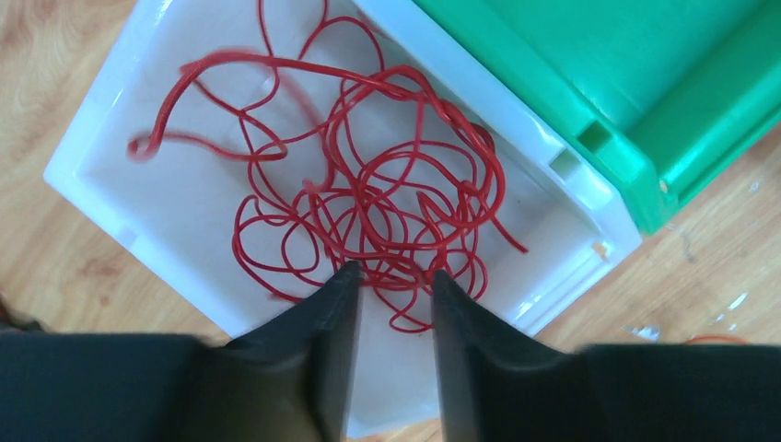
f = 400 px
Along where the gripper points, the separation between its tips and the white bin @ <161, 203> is 1.6 centimeters.
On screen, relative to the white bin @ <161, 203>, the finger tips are lower.
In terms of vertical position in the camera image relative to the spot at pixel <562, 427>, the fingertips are further up.
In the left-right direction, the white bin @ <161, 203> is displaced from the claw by 8.7 centimeters to the left.
